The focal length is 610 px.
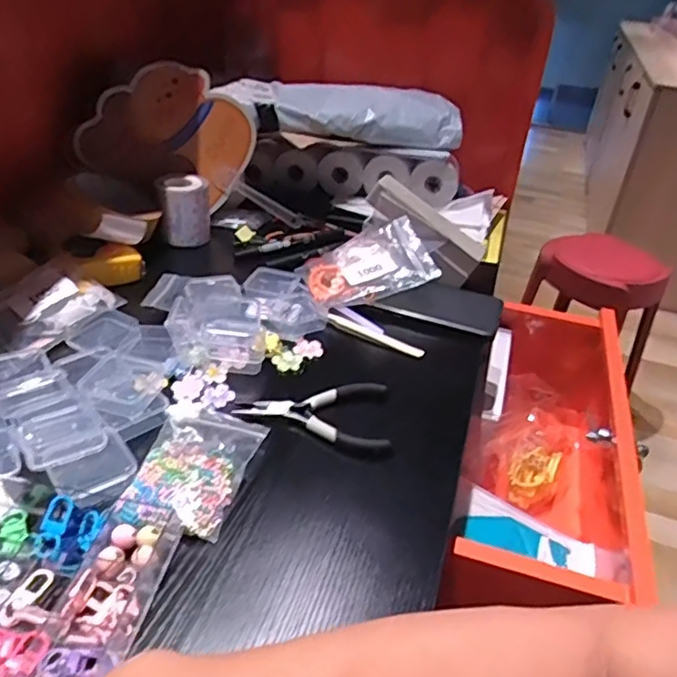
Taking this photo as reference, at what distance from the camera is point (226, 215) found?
704 millimetres

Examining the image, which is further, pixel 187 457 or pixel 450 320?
pixel 450 320

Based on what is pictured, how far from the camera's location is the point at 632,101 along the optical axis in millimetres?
1949

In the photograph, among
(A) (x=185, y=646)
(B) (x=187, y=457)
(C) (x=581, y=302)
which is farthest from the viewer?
(C) (x=581, y=302)

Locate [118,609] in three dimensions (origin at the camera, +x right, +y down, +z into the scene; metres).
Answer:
(-0.109, 0.134, 0.301)

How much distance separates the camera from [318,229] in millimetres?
703

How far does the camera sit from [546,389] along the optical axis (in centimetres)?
67.7

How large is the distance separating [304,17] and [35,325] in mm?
522

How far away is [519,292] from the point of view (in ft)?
7.049

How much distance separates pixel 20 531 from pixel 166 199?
376mm

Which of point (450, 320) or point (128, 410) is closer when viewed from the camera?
point (128, 410)

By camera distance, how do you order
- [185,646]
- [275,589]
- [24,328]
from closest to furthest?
[185,646]
[275,589]
[24,328]

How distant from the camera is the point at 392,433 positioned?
0.434m

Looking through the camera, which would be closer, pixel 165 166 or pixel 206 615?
pixel 206 615

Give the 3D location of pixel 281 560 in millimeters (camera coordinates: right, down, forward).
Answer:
(-32, 126, 345)

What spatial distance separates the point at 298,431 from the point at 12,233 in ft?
1.091

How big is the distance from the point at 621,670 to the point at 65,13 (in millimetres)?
806

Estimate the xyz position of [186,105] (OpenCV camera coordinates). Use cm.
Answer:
(-16.0, -24.4, 63.5)

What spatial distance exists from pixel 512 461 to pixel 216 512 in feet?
1.170

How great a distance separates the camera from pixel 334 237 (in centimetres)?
68.1

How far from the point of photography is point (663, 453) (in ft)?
4.746

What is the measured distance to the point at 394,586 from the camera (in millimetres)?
342
